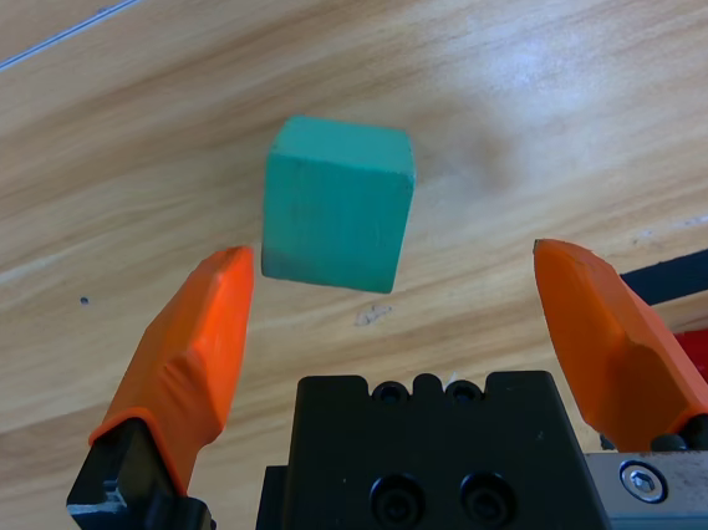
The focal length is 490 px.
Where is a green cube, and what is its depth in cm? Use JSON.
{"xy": [339, 178], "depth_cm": 13.3}
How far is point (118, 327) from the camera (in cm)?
21.3
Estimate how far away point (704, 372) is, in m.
0.19
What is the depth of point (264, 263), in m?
0.15
